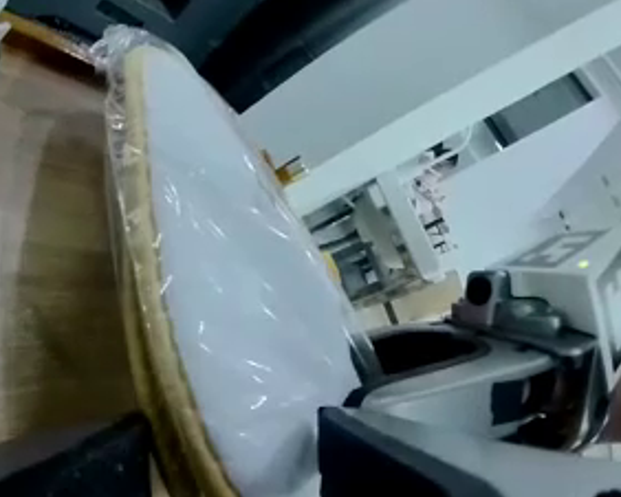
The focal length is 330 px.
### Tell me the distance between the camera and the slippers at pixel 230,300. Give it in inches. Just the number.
4.1

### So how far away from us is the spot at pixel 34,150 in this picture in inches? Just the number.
5.1

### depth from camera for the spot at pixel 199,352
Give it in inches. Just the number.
3.7

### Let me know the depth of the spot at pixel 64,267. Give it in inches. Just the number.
5.0

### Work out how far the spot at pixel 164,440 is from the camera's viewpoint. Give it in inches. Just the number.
3.5

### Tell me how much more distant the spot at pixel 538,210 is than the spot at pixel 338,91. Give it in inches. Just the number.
167.2

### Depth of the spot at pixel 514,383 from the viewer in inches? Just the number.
4.8

